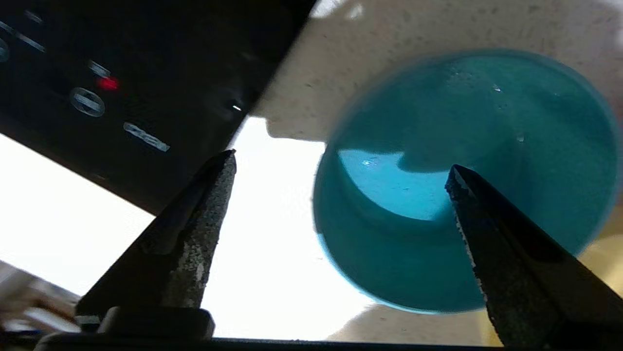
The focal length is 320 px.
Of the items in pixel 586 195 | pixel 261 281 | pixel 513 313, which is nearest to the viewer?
pixel 513 313

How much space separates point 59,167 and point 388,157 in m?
0.185

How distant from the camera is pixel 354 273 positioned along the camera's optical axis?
13.4cm

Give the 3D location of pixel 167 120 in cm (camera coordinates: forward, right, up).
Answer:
(16.4, -7.6, 3.0)

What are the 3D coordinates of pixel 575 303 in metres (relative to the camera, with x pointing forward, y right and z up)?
(0.069, 0.057, -0.027)

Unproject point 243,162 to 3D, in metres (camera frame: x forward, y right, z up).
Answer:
(0.179, -0.039, 0.009)

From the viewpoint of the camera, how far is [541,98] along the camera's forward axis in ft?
0.432

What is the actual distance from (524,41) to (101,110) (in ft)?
0.699

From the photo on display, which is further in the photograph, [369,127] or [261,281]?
[261,281]

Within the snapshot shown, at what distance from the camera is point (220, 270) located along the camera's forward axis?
0.692 feet

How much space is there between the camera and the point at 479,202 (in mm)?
104

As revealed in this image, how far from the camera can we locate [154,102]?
0.159 meters

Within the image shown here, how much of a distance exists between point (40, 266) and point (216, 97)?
0.178 meters

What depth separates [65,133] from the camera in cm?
16.6

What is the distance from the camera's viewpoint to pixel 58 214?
0.635 ft

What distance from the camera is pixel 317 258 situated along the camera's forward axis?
206 millimetres

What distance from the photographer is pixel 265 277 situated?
21.3 cm

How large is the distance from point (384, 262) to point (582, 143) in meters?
0.096

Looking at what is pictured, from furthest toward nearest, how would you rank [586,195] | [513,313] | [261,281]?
[261,281] → [586,195] → [513,313]

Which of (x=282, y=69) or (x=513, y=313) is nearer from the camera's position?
(x=513, y=313)

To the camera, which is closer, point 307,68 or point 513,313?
point 513,313

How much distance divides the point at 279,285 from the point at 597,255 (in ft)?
0.664

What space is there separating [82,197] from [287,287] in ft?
0.456
